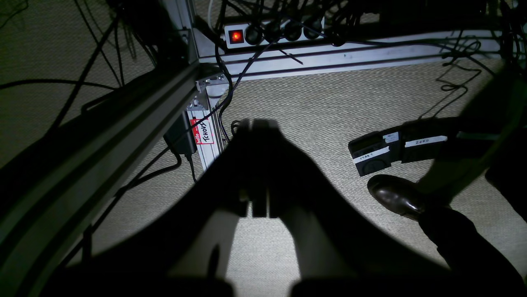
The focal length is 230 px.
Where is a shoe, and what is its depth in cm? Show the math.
Position in the image: (397, 196)
Edge pixels: (368, 182), (425, 206)
Size in the image = √((425 − 368)² + (206 − 182)²) = 62 px
Physical size ≈ 19.3 cm
Depth = focal length × physical size ÷ size in the image = 230 × 19.3 ÷ 62 = 71.6 cm
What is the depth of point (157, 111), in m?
0.339
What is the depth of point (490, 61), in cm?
54.0
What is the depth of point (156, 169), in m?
0.820
